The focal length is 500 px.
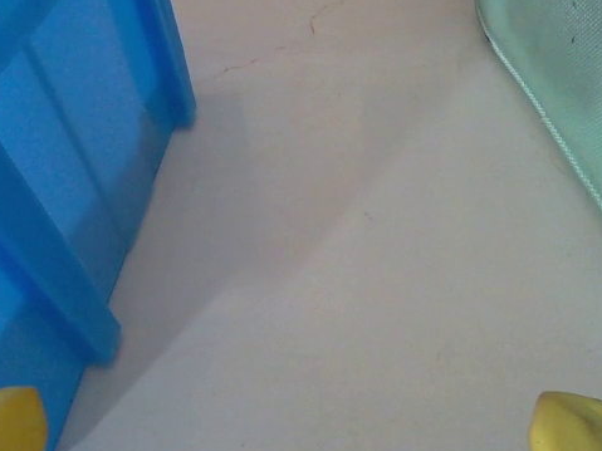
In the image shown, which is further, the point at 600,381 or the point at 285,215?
the point at 285,215

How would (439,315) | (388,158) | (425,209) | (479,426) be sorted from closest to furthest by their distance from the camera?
1. (479,426)
2. (439,315)
3. (425,209)
4. (388,158)

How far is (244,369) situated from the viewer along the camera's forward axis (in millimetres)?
170

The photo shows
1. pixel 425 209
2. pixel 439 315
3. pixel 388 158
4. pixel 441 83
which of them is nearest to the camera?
pixel 439 315

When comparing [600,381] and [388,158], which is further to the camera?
[388,158]

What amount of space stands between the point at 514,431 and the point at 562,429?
0.073m

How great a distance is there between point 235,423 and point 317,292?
5.7 centimetres

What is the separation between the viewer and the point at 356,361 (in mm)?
170

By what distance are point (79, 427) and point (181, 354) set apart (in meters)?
0.041

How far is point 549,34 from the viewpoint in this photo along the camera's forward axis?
0.218m

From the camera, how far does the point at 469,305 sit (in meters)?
0.180

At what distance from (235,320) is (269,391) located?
31mm

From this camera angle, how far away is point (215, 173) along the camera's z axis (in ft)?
0.778

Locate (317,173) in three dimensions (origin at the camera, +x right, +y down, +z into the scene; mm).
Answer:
(7, -24, 232)

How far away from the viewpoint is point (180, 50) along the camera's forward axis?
24.3 centimetres

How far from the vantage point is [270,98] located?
10.80 inches

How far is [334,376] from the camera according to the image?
0.167 meters

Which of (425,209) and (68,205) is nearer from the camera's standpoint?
(68,205)

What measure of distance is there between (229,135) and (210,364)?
0.128 m

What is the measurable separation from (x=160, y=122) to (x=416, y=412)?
17.5cm

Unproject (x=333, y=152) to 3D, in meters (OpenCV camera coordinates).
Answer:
(0.016, -0.035, 0.241)

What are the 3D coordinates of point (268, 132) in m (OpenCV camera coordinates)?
(-0.017, -0.048, 0.254)

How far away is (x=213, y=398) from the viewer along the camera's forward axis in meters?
0.164
